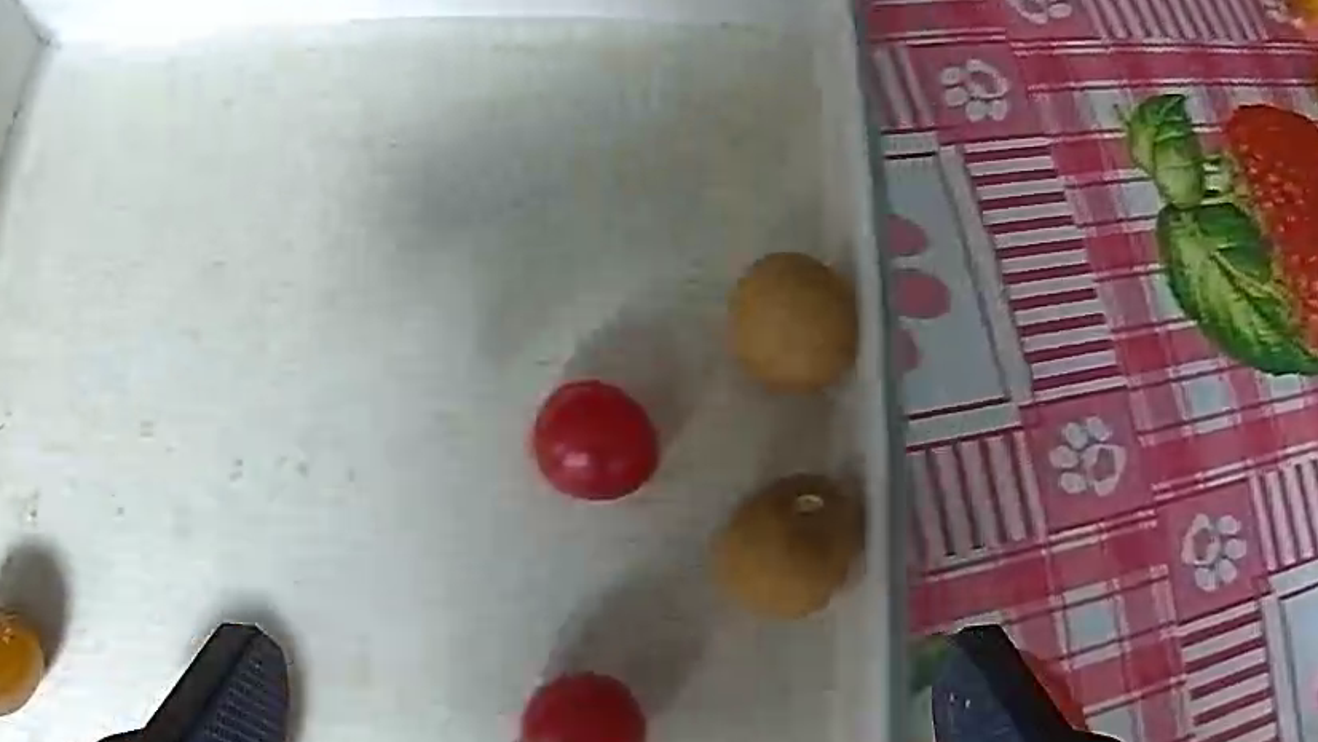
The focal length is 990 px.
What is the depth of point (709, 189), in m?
0.214
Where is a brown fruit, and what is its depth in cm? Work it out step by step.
Position in the image: (790, 538)
Edges: (755, 611), (822, 477)
Apparent size = √((822 - 755)² + (611 - 477)²) = 150 px
Physical size ≈ 2.7 cm
Distance from the camera = focal length × physical size / apparent size = 990 × 2.7 / 150 = 17.8 cm
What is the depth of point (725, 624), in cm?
18.8
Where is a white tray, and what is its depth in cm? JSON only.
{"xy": [267, 214], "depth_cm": 21.1}
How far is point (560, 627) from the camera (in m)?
0.187
